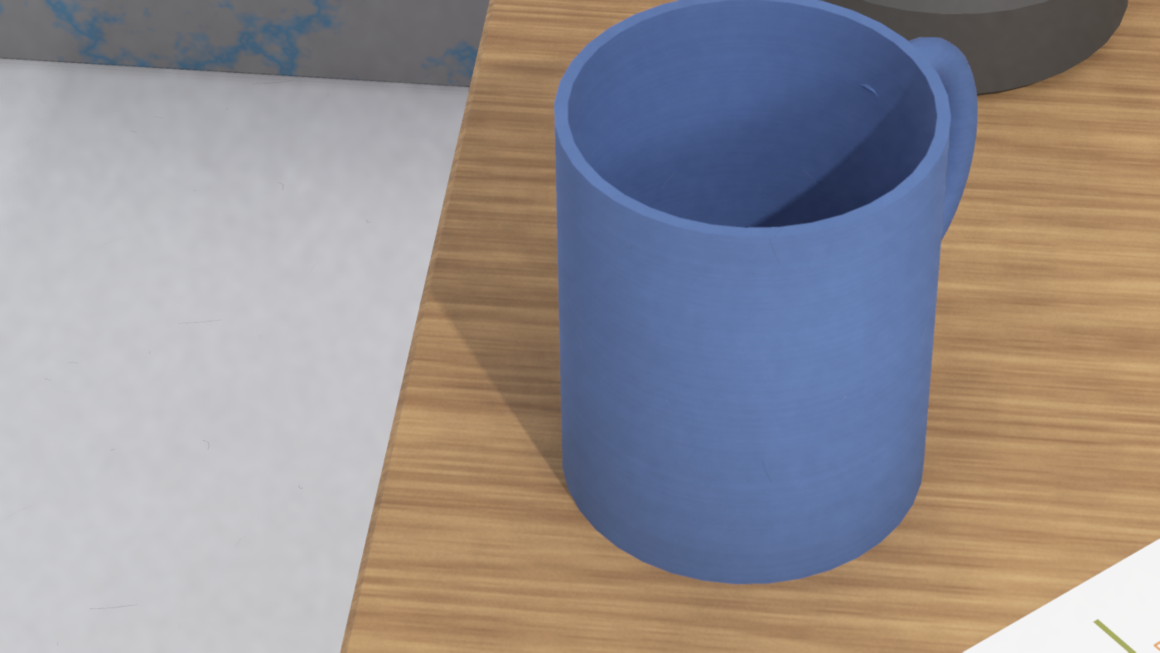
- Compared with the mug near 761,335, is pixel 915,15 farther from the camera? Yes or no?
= Yes
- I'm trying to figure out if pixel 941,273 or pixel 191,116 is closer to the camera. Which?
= pixel 941,273
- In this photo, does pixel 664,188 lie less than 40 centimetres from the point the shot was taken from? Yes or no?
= No
